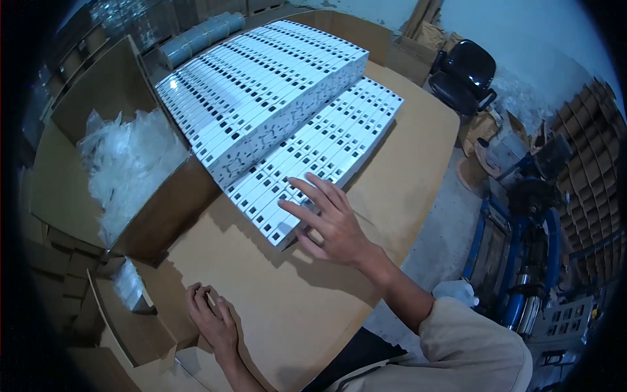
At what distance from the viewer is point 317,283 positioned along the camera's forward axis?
1.220 ft

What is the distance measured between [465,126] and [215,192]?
6.482 feet

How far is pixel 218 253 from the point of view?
1.201ft

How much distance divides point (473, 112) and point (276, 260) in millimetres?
1967

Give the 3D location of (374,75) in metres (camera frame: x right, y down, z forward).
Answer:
(0.188, -0.426, 0.701)

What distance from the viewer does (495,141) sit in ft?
4.13

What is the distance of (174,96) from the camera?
0.33 meters

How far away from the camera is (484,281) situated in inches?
39.85

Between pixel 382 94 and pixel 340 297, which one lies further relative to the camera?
pixel 382 94

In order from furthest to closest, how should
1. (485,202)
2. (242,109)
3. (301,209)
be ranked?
1. (485,202)
2. (242,109)
3. (301,209)

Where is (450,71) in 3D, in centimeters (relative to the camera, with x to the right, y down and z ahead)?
(119.8, -107.6, 144.9)

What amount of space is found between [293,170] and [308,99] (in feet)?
0.52

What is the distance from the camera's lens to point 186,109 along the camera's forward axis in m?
0.31

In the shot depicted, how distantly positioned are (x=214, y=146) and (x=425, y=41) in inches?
108.42

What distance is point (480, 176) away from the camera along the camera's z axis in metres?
1.43

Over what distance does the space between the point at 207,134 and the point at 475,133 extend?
77.51 inches

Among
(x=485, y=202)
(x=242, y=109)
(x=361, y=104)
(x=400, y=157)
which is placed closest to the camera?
(x=242, y=109)

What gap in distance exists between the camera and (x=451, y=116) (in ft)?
2.13

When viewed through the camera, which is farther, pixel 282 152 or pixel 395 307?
pixel 282 152

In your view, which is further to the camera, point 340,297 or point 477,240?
point 477,240

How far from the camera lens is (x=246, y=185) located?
0.36 m

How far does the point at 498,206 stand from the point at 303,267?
1.84 m

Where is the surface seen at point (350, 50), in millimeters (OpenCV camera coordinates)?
(67, -368, 469)
